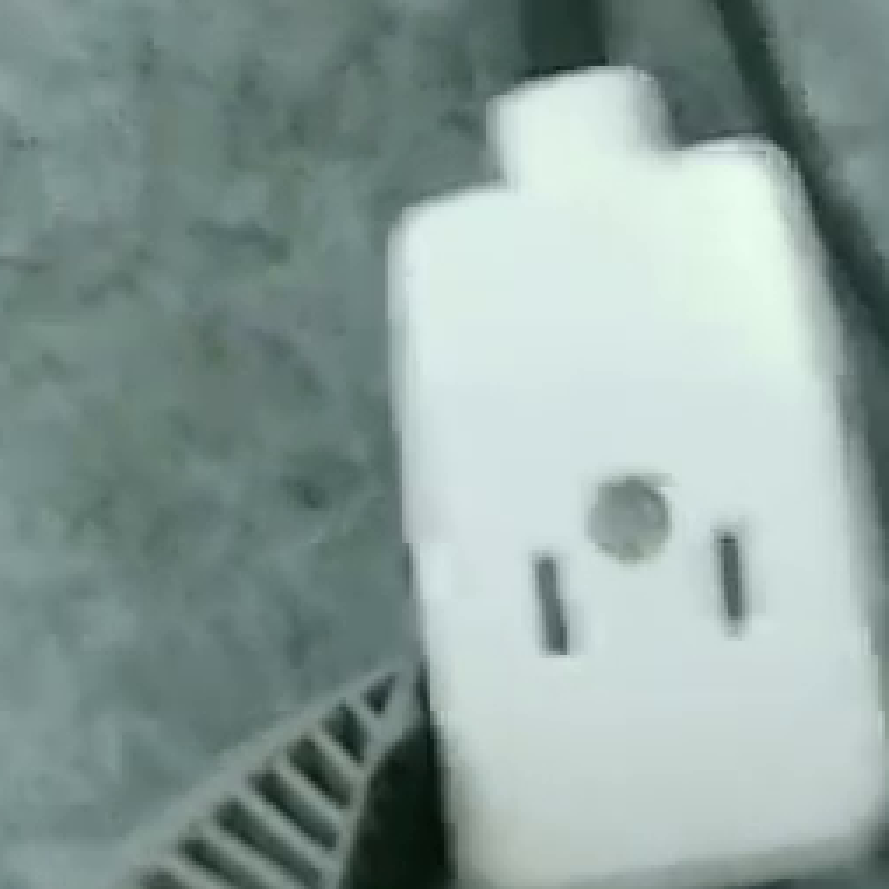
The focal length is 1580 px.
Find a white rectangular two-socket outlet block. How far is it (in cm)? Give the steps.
Location: (652, 607)
Opposite edges: (408, 516), (858, 451)
Span in the image = √((858 - 408)² + (516 - 451)²) = 455 px
Physical span ≈ 2.9 cm
Distance from the camera = focal length × physical span / span in the image = 1580 × 2.9 / 455 = 10.1 cm
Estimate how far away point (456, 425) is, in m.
0.101
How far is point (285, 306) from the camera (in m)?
0.125
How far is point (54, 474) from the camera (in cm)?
12.5
